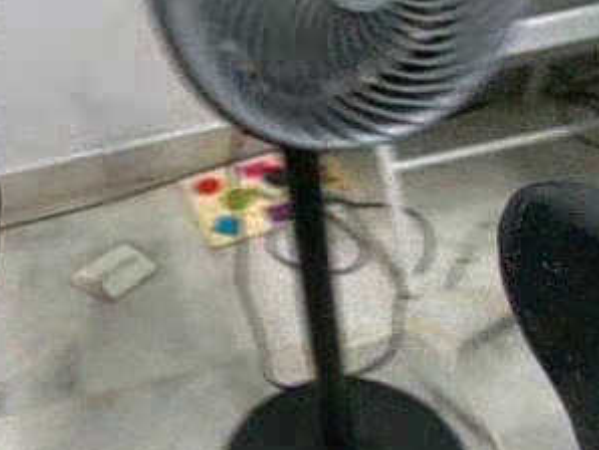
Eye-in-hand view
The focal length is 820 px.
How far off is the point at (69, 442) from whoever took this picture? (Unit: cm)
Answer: 101.7 cm
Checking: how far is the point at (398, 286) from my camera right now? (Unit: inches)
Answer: 46.4 in
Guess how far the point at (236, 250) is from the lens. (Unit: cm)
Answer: 124.9 cm
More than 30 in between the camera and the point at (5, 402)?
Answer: Yes
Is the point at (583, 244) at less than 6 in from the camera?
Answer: Yes
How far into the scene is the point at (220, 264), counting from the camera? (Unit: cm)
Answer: 122.9 cm
